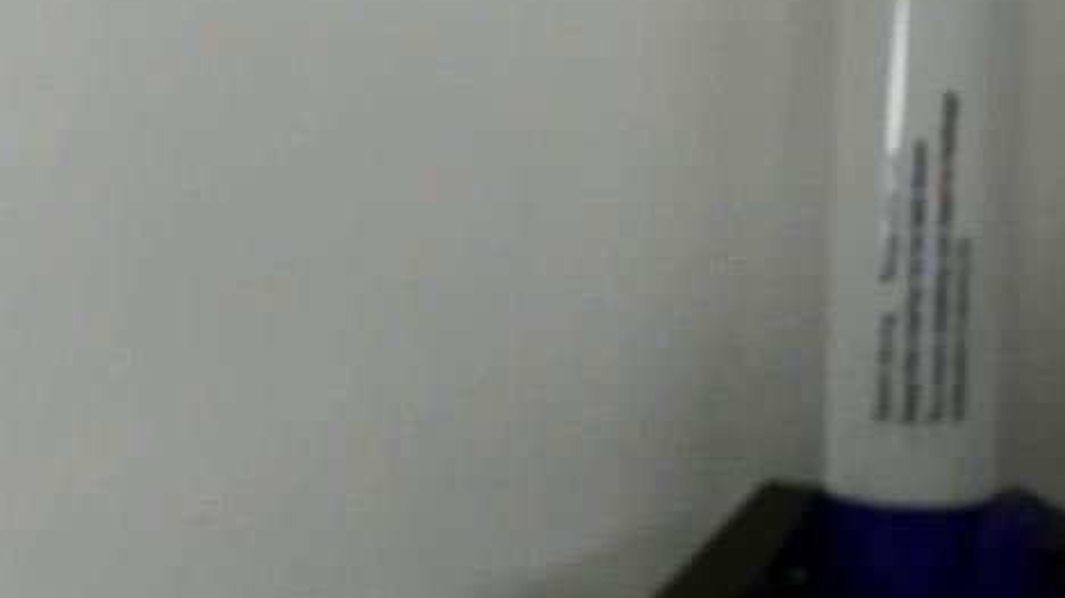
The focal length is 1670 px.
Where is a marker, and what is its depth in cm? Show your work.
Location: (920, 540)
Edges: (834, 228), (1006, 228)
Span in pixels = 1006 - 834 = 172 px
Actual span ~ 1.5 cm
Distance = focal length * actual span / span in pixels = 1670 * 1.5 / 172 = 14.6 cm
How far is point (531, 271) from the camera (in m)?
0.174
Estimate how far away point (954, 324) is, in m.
0.146
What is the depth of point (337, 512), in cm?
18.1
